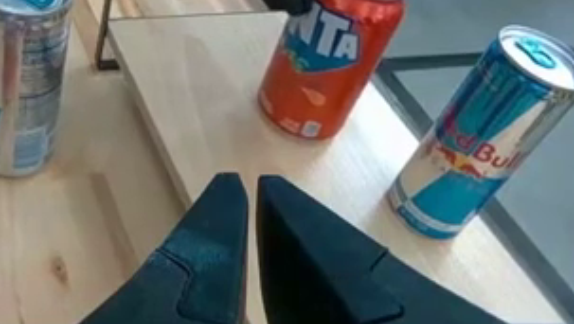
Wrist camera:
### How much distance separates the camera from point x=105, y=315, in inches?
Around 2.4 inches.

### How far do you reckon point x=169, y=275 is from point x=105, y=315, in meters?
My estimate is 0.010 meters.

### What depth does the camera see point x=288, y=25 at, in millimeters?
Point x=288, y=25 sits about 402 millimeters away.

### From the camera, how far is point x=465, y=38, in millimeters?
Estimated at 2554 millimeters.

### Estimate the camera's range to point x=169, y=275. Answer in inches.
Approximately 2.7 inches.

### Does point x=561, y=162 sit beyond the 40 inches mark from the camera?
yep

